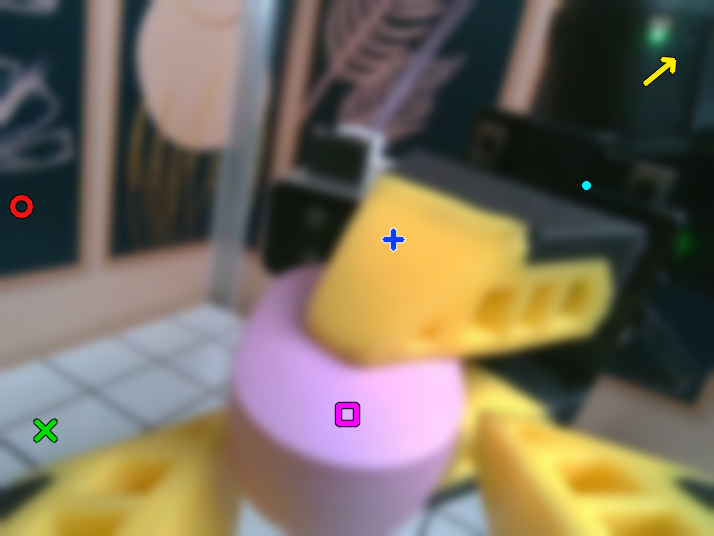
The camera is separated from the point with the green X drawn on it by 44.8 centimetres.
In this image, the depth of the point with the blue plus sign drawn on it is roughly 7.9 centimetres.
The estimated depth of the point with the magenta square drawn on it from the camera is 6.4 centimetres.
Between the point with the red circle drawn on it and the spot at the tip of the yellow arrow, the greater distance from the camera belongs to the point with the red circle drawn on it.
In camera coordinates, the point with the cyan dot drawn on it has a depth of 11.9 centimetres.
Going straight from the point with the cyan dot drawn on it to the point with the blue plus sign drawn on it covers 7.1 centimetres.
